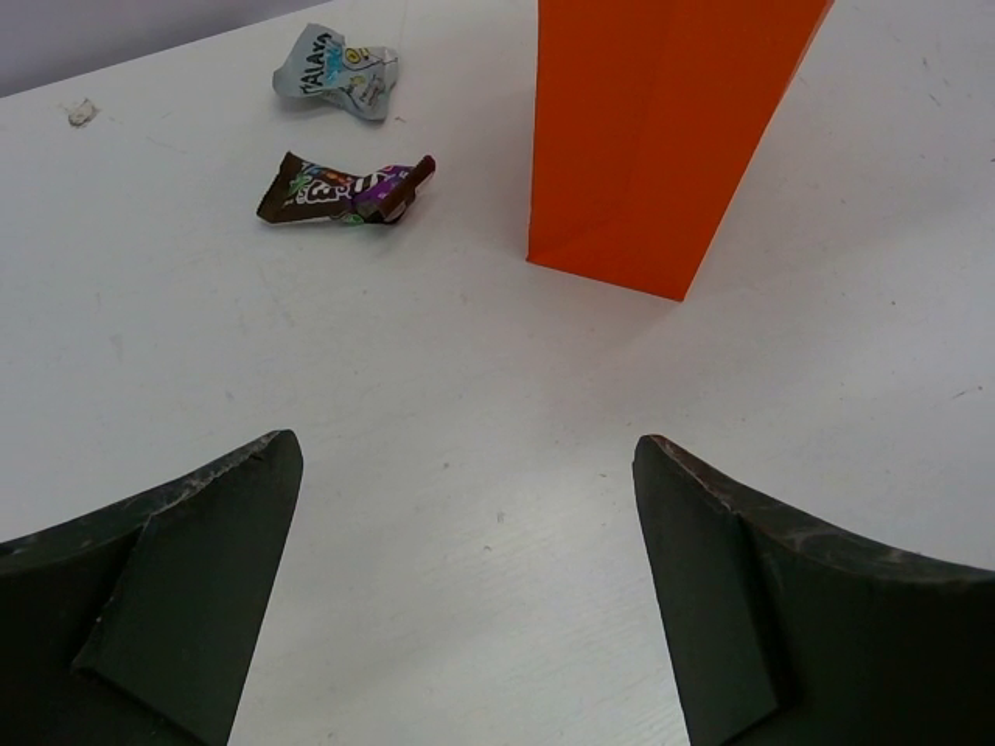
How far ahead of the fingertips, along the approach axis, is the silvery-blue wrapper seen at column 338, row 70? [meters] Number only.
0.421
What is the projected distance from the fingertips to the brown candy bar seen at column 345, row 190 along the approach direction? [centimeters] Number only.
28.4
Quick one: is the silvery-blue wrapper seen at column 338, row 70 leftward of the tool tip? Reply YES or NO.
YES
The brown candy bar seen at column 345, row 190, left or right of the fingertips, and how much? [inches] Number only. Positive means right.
-3.7
